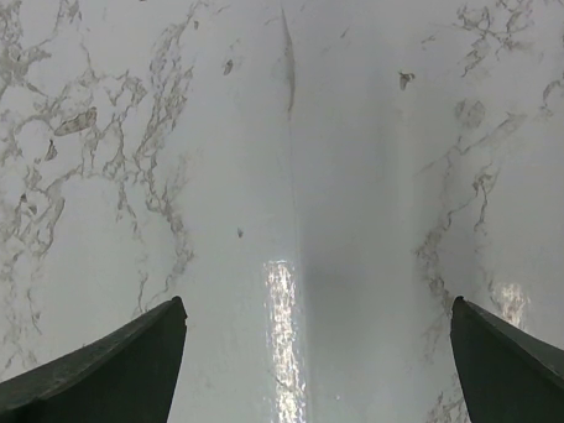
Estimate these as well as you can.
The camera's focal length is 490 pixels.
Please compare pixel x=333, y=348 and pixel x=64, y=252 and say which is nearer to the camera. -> pixel x=333, y=348
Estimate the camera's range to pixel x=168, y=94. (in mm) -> Roughly 247 millimetres from the viewpoint.
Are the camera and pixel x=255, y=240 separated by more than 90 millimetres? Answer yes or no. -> yes
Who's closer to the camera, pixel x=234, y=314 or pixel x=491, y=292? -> Pixel x=491, y=292, I think.
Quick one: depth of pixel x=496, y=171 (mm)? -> Pixel x=496, y=171 sits about 201 millimetres away.
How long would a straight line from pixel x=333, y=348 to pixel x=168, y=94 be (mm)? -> I'd say 146 millimetres.
